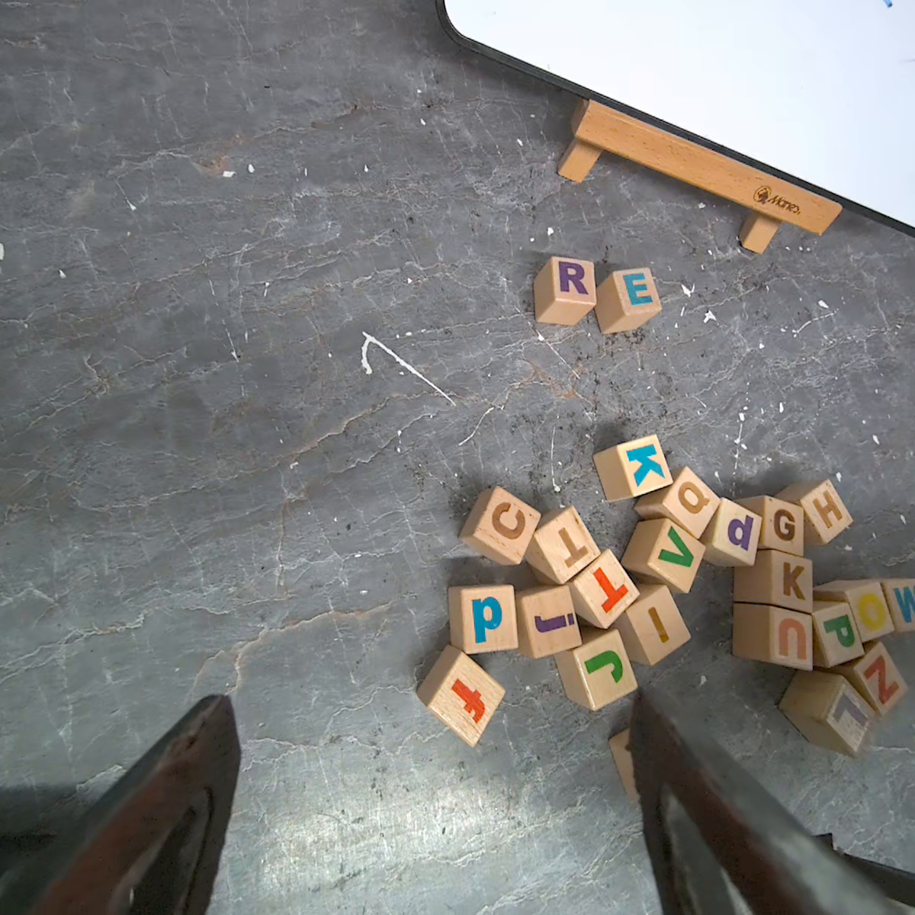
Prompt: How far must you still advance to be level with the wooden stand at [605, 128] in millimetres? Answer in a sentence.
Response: Along the tool axis, the wooden stand at [605, 128] sits beyond the tool tip by 310 millimetres.

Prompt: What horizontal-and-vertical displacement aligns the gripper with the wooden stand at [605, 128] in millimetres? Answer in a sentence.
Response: Aiming the tool tip at the wooden stand at [605, 128] without moving forward requires 109 millimetres right and 105 millimetres up.

